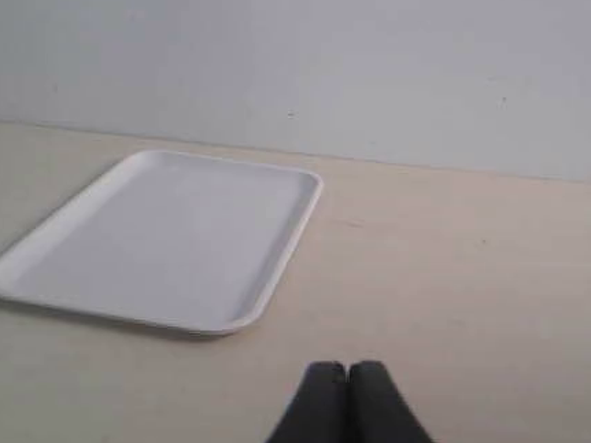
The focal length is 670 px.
Relative to the camera, the spot at pixel (x=324, y=329) sits at a depth of 45.6 centimetres.
The Euclidean distance from the spot at pixel (x=66, y=50) to the tray at (x=165, y=244) measures 28.4 centimetres.
Seen from the camera, the tray at (x=165, y=244) lies at a depth of 54.1 centimetres.
Of the spot at pixel (x=154, y=104) and the spot at pixel (x=100, y=332), the lower depth value goes to the spot at pixel (x=100, y=332).
The depth of the spot at pixel (x=169, y=317) is 45.8 centimetres.
The depth of the spot at pixel (x=66, y=413) is 38.8 centimetres.
Between the spot at pixel (x=324, y=329) and the spot at pixel (x=100, y=332), the distance is 14.5 centimetres.
The spot at pixel (x=527, y=122) has a depth from the camera of 65.2 centimetres.
